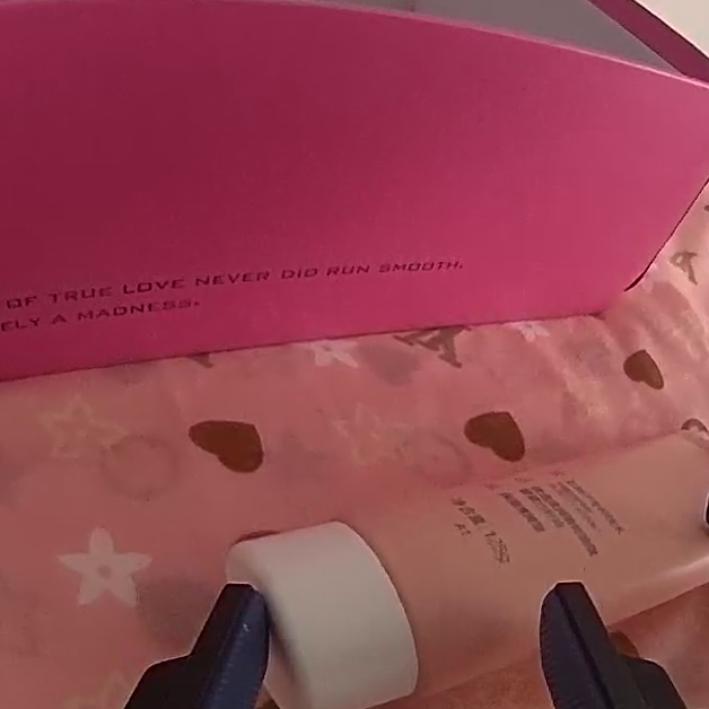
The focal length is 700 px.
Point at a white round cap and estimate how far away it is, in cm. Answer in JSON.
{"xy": [344, 649], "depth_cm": 11.9}
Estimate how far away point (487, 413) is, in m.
0.214
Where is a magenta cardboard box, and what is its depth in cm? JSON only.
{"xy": [55, 108], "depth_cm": 11.6}
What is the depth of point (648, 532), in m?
0.161
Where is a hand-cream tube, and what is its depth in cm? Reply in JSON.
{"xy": [426, 593], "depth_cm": 12.9}
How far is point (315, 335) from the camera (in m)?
0.210
